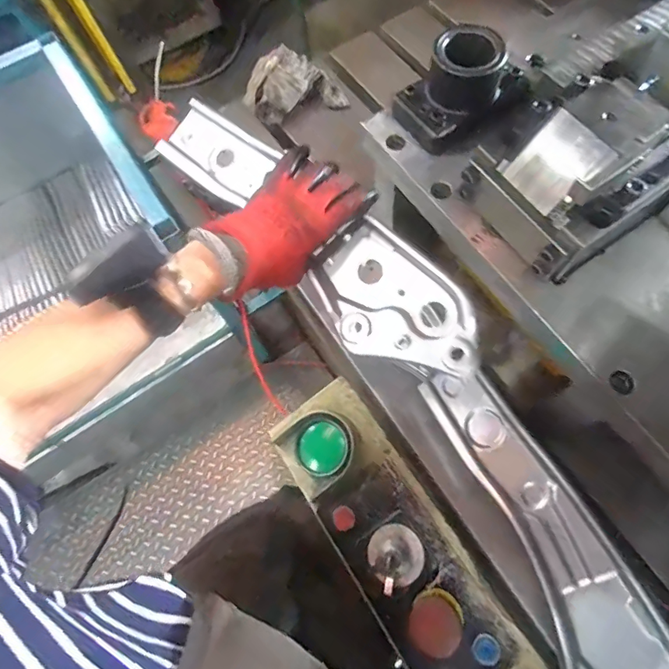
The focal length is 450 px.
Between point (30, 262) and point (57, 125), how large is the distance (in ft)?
1.22

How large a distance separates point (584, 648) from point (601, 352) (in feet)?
0.96

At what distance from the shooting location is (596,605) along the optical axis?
44.7cm

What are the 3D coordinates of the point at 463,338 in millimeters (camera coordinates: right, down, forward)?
(119, 3, 406)

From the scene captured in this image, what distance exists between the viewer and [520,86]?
43.6cm

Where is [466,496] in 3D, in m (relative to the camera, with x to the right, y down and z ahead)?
(0.170, 0.206, 0.583)

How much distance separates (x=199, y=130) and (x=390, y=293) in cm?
31.3

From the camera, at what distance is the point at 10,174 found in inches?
48.08

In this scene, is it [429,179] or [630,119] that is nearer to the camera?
[630,119]

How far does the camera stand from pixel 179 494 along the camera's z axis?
52.77 inches

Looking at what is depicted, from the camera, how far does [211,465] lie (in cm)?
136.6

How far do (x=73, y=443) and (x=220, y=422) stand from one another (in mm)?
399

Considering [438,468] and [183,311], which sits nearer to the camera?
[183,311]

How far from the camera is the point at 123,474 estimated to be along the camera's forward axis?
4.522 ft

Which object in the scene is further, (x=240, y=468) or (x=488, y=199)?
(x=240, y=468)

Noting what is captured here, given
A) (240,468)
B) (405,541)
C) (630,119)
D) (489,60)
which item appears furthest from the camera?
(240,468)

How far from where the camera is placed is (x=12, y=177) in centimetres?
123.2

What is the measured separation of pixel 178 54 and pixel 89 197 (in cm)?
161.7

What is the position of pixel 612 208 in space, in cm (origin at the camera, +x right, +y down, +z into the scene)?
(21.9, -9.9, 33.7)

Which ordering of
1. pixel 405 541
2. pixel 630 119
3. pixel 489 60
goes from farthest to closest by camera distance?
1. pixel 405 541
2. pixel 489 60
3. pixel 630 119

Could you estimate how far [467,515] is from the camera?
0.58 meters

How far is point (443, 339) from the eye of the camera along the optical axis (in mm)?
411

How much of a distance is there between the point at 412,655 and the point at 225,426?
964 mm
